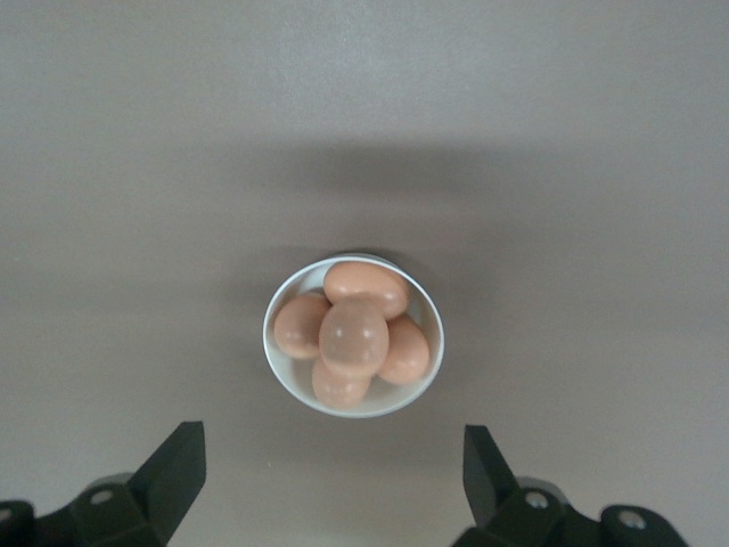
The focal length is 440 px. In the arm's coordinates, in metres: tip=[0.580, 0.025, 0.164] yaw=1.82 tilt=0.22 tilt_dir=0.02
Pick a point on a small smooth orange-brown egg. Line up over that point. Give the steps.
Small smooth orange-brown egg: at (408, 353)
Where the gripper would land: (356, 312)
Error right in the image ≈ 0.033 m
Error up in the image ≈ -0.034 m
Image right, in the arm's axes = (cos(yaw), sin(yaw)) = (cos(1.82), sin(1.82)) = (-0.247, 0.969)
Image up, in the arm's axes = (-sin(yaw), cos(yaw)) = (-0.969, -0.247)
Move = error right * image right + error up * image up = 0.033 * (-0.247, 0.969) + (-0.034) * (-0.969, -0.247) = (0.025, 0.040) m
New position = tip + move = (0.580, 0.025) + (0.025, 0.040) = (0.605, 0.065) m
Length of the move = sqrt(0.025^2 + 0.040^2) = 0.047 m
Lined up before the move (within 0.02 m)? 0.047 >= 0.02, so no
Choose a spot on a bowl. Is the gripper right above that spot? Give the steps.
Bowl: at (385, 398)
Where the gripper would land: (356, 312)
Error right in the image ≈ 0.018 m
Error up in the image ≈ -0.075 m
Image right, in the arm's axes = (cos(yaw), sin(yaw)) = (cos(1.82), sin(1.82)) = (-0.247, 0.969)
Image up, in the arm's axes = (-sin(yaw), cos(yaw)) = (-0.969, -0.247)
Move = error right * image right + error up * image up = 0.018 * (-0.247, 0.969) + (-0.075) * (-0.969, -0.247) = (0.068, 0.036) m
New position = tip + move = (0.580, 0.025) + (0.068, 0.036) = (0.648, 0.061) m
Length of the move = sqrt(0.068^2 + 0.036^2) = 0.077 m
Lined up (within 0.02 m)? 0.077 >= 0.02, so no
